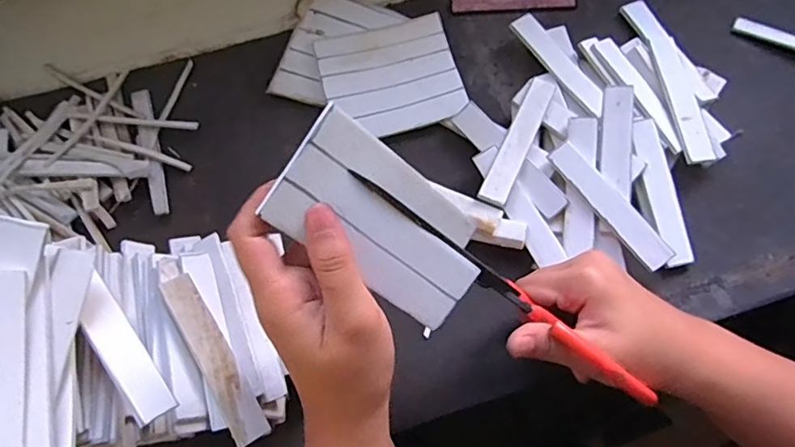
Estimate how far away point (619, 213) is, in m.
0.368
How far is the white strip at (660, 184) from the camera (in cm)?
38.1
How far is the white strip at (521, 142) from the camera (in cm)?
39.2
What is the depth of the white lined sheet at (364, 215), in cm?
25.8
